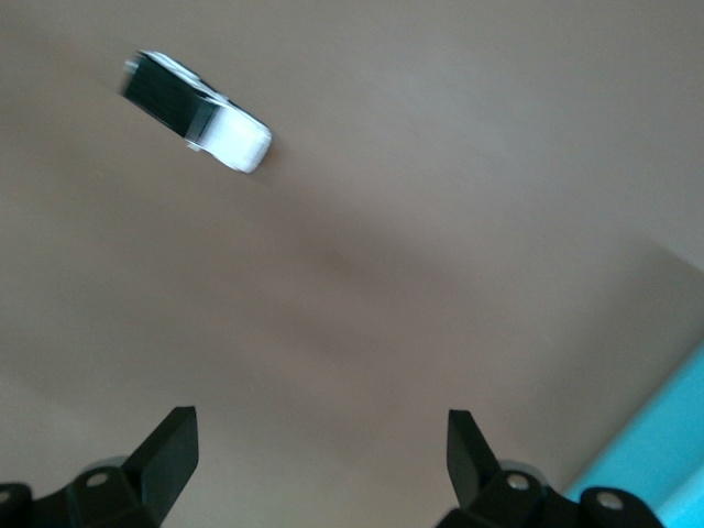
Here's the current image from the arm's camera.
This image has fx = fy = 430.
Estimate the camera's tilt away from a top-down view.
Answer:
about 15°
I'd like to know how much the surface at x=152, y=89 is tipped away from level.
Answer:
about 3°
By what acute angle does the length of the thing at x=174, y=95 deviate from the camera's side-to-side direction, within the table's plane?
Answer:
about 35°
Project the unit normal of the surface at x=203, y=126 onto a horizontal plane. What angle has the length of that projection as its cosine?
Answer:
about 57°
